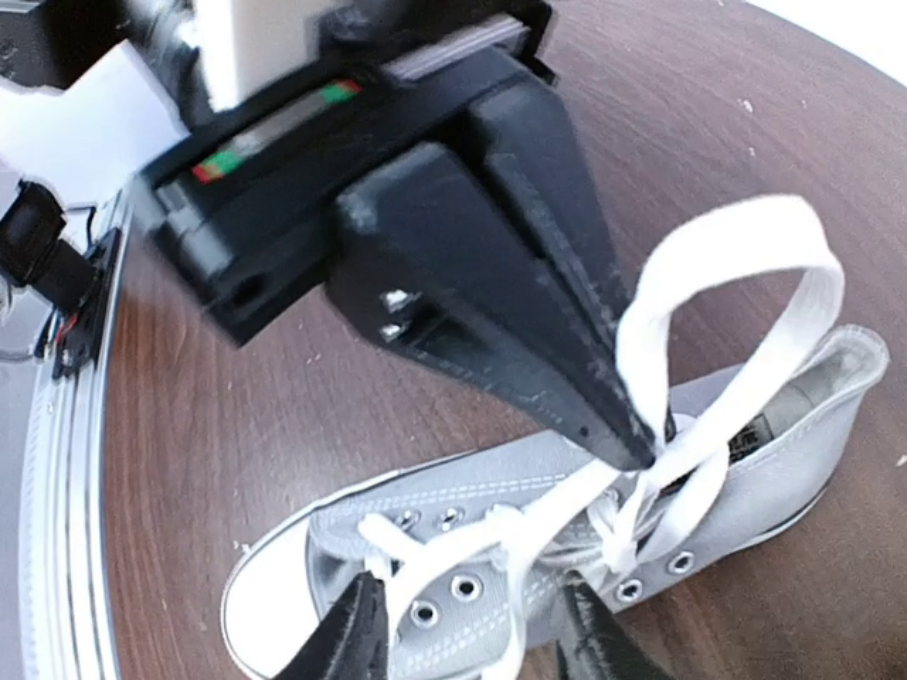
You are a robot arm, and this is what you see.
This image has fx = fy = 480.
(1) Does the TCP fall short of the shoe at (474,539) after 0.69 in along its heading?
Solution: yes
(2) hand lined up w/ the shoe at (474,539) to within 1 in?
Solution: yes
